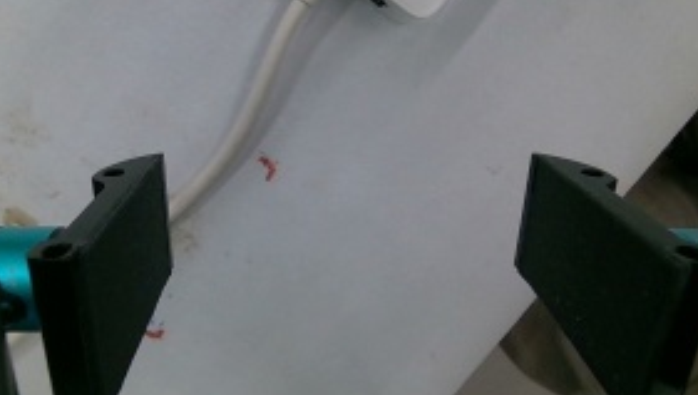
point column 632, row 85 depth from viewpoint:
9.9 in
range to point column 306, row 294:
10.1 in
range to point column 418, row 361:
10.8 in
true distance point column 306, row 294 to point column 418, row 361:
2.7 in
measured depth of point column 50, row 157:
8.7 in
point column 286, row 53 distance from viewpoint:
8.8 in
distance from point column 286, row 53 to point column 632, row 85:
6.1 in
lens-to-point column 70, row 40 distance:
8.3 in
